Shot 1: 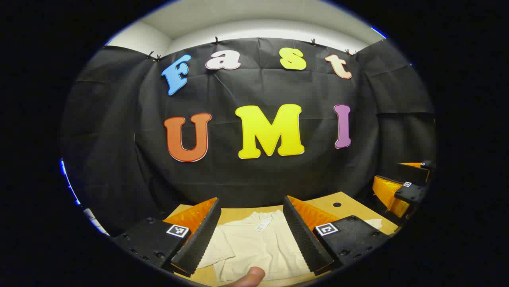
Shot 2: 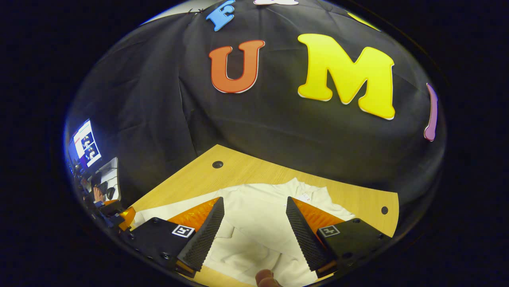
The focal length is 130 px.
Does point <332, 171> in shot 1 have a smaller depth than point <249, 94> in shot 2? No.
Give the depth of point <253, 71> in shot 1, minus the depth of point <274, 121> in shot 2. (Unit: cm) 8.4 cm.
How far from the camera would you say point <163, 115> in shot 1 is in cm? Approx. 62.2 cm.
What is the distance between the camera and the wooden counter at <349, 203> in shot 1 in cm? Approx. 50.3 cm.
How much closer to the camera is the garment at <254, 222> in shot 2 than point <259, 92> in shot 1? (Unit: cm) 26.0 cm.
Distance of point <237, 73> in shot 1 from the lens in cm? Approx. 60.1 cm.
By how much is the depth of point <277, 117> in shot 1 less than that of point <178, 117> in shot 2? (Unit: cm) 11.2 cm.
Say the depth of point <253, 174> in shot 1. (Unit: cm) Approx. 63.3 cm.
